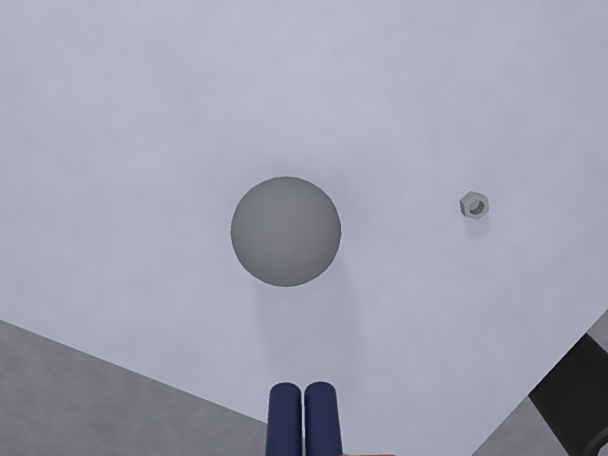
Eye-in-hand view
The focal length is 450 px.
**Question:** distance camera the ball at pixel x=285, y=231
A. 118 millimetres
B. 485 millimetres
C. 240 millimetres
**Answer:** C

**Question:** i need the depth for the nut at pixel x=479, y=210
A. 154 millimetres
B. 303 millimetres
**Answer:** B

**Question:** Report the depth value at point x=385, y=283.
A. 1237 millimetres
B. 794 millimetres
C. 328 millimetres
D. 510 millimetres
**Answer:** C

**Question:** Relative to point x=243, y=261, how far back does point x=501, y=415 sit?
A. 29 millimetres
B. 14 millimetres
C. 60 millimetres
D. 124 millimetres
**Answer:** D

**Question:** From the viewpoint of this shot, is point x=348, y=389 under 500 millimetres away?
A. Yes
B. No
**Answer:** A

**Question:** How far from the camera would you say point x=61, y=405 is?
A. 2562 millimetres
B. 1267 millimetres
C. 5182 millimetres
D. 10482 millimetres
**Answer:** B

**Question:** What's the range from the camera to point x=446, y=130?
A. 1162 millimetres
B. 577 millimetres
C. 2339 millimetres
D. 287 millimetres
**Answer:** D

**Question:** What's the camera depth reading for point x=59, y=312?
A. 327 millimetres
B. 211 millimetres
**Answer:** A

